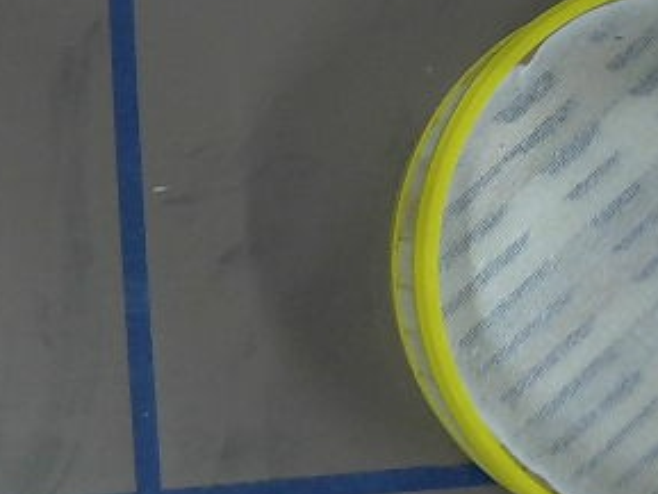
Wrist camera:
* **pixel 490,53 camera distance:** 42.6 cm
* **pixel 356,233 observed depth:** 43.1 cm
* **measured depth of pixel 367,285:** 43.2 cm
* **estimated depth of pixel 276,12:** 42.5 cm
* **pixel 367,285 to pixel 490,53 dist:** 10.7 cm
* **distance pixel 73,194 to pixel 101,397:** 8.1 cm
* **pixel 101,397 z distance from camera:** 41.9 cm
